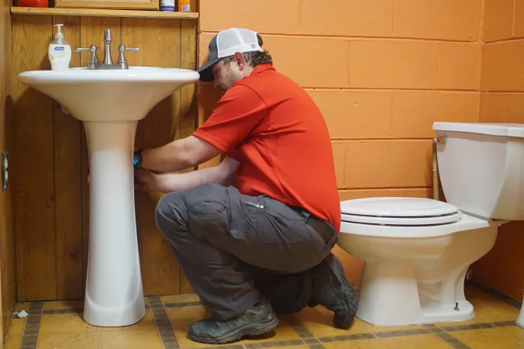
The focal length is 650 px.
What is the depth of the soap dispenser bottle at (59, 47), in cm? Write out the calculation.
Edges: (59, 23), (58, 70)
True span ≈ 15.9 cm
Span in the image = √((59 - 58)² + (70 - 23)²) = 47 px
Distance from the camera = focal length × true span / span in the image = 650 × 15.9 / 47 = 219.9 cm
